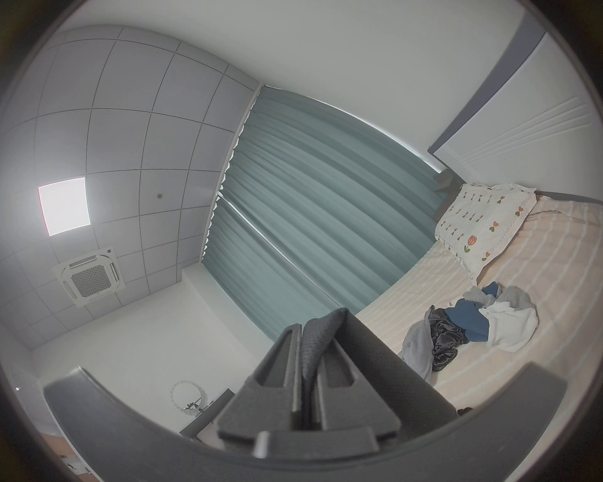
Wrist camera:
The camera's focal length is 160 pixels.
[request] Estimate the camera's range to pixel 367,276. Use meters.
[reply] The camera is 1.61 metres from pixel 367,276.
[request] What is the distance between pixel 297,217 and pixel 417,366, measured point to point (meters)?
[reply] The distance is about 1.65 metres.
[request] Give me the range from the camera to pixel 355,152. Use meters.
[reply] Close to 1.38 metres.
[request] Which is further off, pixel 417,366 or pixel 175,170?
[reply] The more distant is pixel 175,170.
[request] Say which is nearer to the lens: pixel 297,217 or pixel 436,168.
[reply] Pixel 436,168 is the nearer one.
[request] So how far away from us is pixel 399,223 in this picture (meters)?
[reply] Depth: 1.36 metres.
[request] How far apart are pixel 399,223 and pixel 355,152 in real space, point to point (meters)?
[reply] Just about 0.78 metres.
